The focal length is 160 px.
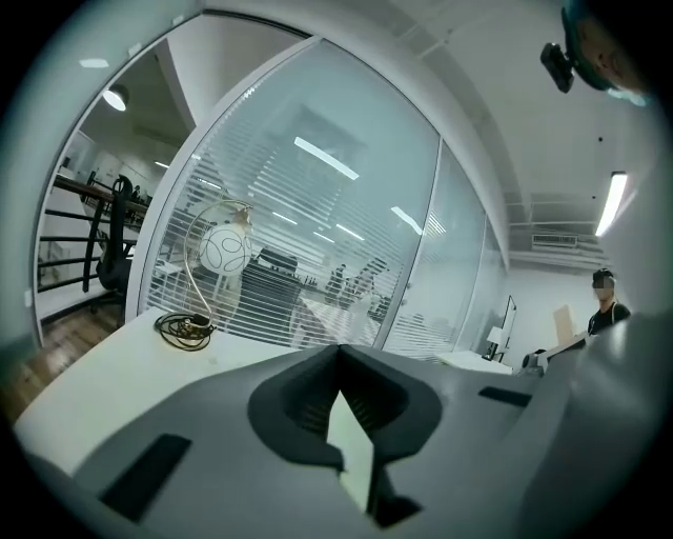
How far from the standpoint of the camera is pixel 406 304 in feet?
2.58

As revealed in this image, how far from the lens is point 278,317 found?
1.737 ft

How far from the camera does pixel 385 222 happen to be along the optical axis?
0.69 m

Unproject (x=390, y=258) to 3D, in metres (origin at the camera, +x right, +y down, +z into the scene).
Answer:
(0.257, -0.053, 0.727)

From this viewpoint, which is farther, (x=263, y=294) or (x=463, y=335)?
(x=463, y=335)

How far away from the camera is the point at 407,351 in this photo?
85.4cm

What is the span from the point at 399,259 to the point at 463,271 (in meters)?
0.82

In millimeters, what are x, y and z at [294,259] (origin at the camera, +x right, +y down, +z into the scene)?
(-143, -35, 537)

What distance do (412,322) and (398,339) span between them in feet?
0.44

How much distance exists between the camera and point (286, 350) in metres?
0.52

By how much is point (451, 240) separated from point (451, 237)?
2.2 cm

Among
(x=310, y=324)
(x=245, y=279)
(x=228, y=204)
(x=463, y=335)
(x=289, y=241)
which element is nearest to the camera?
(x=228, y=204)

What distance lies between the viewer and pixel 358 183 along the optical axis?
60.6 cm

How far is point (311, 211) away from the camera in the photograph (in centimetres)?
54.2

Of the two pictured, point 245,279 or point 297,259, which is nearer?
point 245,279

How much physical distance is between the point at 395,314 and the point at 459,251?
781 millimetres

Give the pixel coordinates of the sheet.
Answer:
[354,447]

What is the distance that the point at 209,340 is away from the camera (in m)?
0.35
